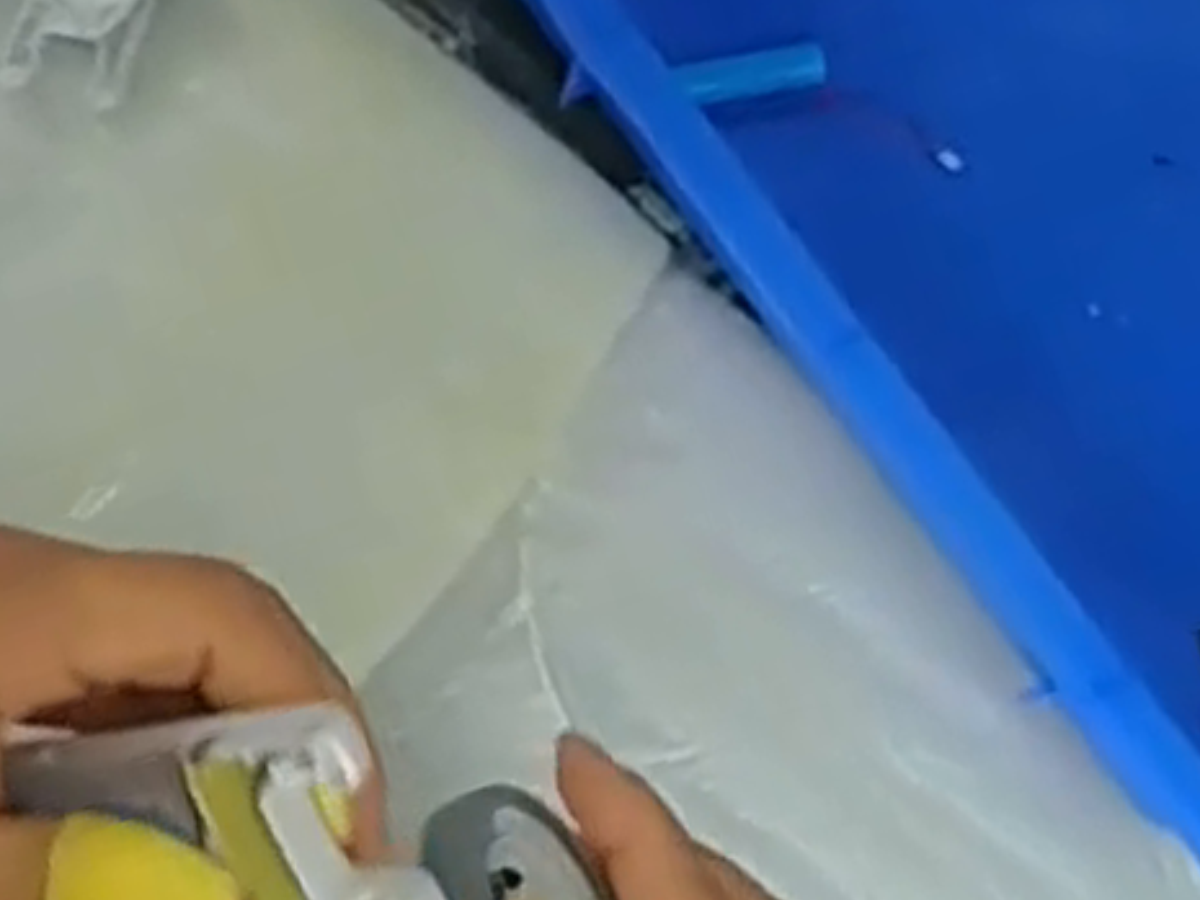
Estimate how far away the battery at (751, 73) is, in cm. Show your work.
Edge pixels: (678, 88), (827, 58)
Real size ≈ 4.8 cm
Size in pixels = √((827 − 678)² + (88 − 58)²) = 152 px
Focal length ≈ 1920 px
Depth = focal length × real size ÷ size in pixels = 1920 × 4.8 ÷ 152 = 60.6 cm
